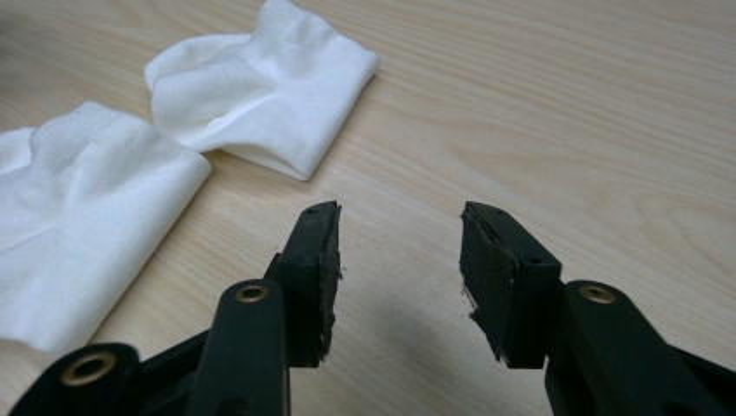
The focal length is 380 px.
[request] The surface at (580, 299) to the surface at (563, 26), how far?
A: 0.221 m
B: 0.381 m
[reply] A
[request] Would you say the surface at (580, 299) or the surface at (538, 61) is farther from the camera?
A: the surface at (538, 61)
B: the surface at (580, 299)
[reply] A
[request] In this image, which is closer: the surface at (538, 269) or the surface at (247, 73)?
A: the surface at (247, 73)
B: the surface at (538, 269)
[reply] B
